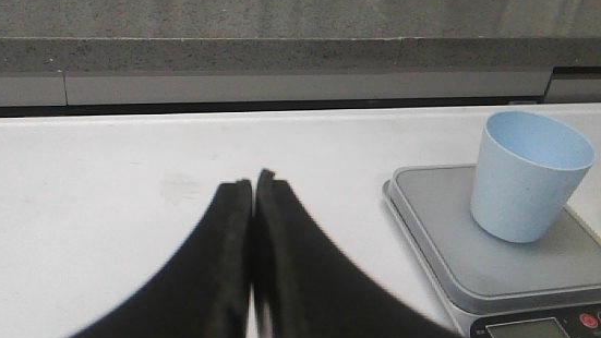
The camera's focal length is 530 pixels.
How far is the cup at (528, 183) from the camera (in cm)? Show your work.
Physical size ≈ 9.8 cm
Edge pixels: (514, 241), (546, 116)
Apparent size = √((546 - 514)² + (241 - 116)²) = 129 px
Distance from the camera = focal length · physical size / apparent size = 530 · 9.8 / 129 = 40.3 cm
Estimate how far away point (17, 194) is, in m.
0.483
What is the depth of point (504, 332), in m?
0.362
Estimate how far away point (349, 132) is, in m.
0.601
